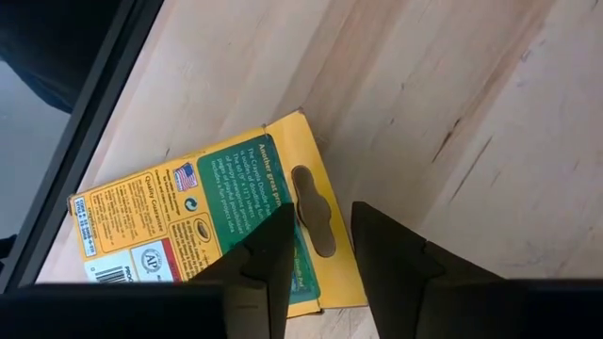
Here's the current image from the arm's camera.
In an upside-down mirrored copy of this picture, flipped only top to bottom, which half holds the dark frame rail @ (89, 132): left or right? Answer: left
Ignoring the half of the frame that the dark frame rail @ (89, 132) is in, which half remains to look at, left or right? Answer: right
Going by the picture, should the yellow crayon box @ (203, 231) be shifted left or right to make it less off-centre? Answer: right
